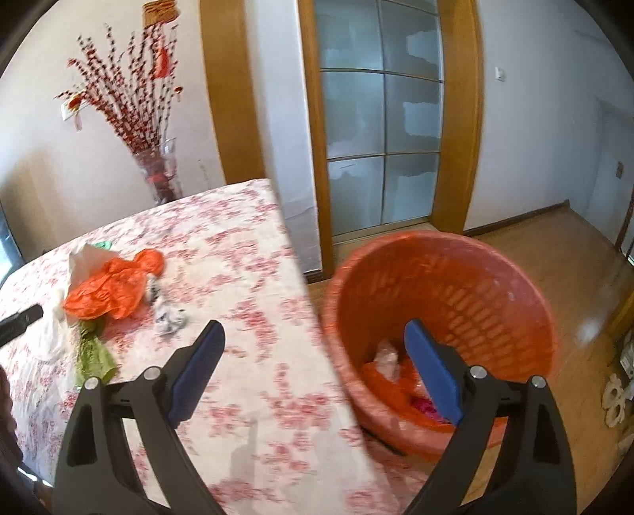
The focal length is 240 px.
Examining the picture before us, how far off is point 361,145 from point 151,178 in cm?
111.5

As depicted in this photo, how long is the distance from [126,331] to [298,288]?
204mm

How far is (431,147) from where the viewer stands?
1381 mm

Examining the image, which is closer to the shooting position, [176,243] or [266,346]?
[266,346]

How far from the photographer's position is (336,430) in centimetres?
13.3

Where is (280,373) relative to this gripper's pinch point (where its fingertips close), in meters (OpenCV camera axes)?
(-0.028, 0.052, 0.043)

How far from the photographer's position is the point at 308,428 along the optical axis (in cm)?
13.6

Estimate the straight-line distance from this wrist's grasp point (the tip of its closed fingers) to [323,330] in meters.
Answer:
0.088

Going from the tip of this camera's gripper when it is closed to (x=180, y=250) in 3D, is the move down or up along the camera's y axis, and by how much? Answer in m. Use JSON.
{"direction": "up", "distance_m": 0.049}

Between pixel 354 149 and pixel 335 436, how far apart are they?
1379 mm

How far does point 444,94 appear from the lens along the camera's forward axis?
1.131m

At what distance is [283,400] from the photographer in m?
0.153

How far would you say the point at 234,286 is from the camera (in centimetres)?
25.5

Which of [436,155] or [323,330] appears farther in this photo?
[436,155]

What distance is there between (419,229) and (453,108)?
0.904 m

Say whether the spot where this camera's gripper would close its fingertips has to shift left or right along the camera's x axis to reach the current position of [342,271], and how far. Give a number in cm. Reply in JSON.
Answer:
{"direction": "right", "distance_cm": 3.0}

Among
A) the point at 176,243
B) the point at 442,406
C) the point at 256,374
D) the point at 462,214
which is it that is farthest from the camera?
the point at 462,214

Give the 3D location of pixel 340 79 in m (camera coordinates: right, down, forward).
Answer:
(0.133, -0.931, 1.007)

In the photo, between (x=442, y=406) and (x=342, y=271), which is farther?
(x=342, y=271)

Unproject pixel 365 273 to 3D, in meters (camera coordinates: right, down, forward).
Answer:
(0.062, 0.019, 0.300)

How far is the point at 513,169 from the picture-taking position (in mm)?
1312

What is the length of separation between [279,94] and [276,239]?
73.1 centimetres

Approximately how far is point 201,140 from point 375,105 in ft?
3.087

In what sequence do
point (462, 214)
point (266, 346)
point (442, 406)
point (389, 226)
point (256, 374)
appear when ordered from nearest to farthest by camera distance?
point (442, 406) → point (256, 374) → point (266, 346) → point (462, 214) → point (389, 226)

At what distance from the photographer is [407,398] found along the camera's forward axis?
284 mm

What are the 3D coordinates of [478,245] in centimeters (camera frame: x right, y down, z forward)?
(23.0, -1.8, 28.7)

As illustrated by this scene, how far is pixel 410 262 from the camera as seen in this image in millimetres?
332
